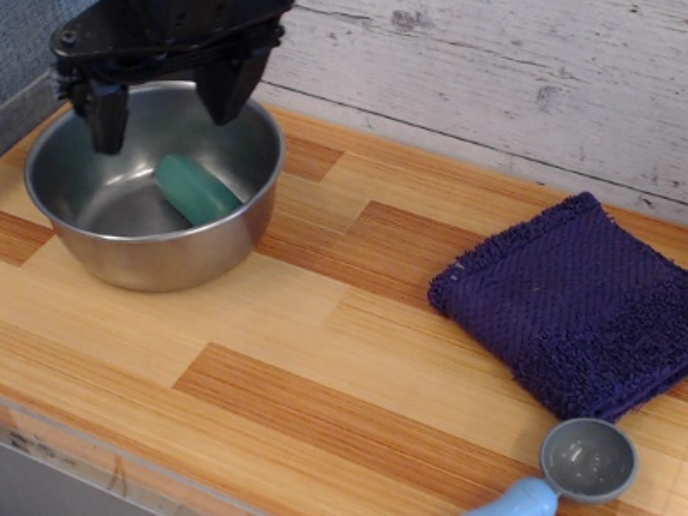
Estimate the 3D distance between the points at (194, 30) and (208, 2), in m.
0.015
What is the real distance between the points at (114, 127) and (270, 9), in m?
0.079
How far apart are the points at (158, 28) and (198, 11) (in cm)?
1.6
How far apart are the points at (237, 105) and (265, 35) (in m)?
0.038
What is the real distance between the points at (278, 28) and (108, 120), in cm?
8.3
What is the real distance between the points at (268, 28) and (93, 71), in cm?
8.1
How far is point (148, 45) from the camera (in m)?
0.392
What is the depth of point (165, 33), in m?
0.388
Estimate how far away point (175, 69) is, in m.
0.423
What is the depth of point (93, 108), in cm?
40.3
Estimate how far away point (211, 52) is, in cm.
42.6
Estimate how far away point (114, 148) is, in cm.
43.5
